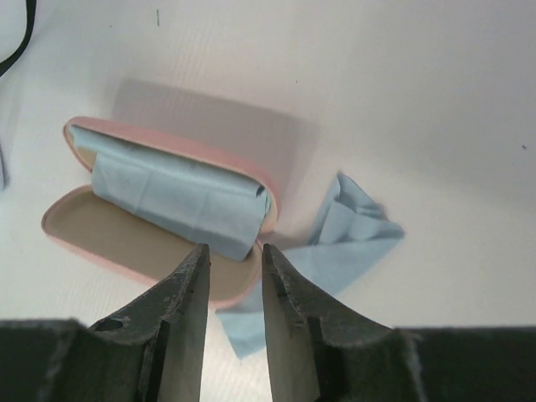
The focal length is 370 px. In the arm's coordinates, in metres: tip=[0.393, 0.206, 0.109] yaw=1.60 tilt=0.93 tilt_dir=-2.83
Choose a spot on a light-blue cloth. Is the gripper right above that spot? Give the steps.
Light-blue cloth: pixel (354, 236)
Spot straight below the gripper: (291, 232)
Error right in the picture ≈ 0.041 m
Error up in the picture ≈ 0.000 m
Picture right, in the arm's axes = (cos(yaw), sin(yaw)) = (cos(1.60), sin(1.60)) = (-0.029, 1.000)
Picture up, in the arm's axes = (-sin(yaw), cos(yaw)) = (-1.000, -0.029)
Move = error right × picture right + error up × picture up = 0.041 × (-0.029, 1.000) + 0.000 × (-1.000, -0.029) = (-0.001, 0.041) m
Goal = tip + move = (0.393, 0.206) + (-0.001, 0.041) = (0.392, 0.247) m
Distance to move = √((-0.001)² + 0.041²) = 0.041 m
Lined up (within 0.02 m)? 0.041 ≥ 0.02, so no
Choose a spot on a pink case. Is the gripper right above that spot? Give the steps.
Pink case: pixel (113, 237)
Spot straight below the gripper: (291, 232)
Error right in the picture ≈ -0.113 m
Error up in the picture ≈ -0.003 m
Picture right, in the arm's axes = (cos(yaw), sin(yaw)) = (cos(1.60), sin(1.60)) = (-0.029, 1.000)
Picture up, in the arm's axes = (-sin(yaw), cos(yaw)) = (-1.000, -0.029)
Move = error right × picture right + error up × picture up = -0.113 × (-0.029, 1.000) + (-0.003) × (-1.000, -0.029) = (0.006, -0.113) m
Goal = tip + move = (0.393, 0.206) + (0.006, -0.113) = (0.399, 0.093) m
Distance to move = √(0.006² + (-0.113)²) = 0.113 m
Lined up (within 0.02 m)? 0.113 ≥ 0.02, so no
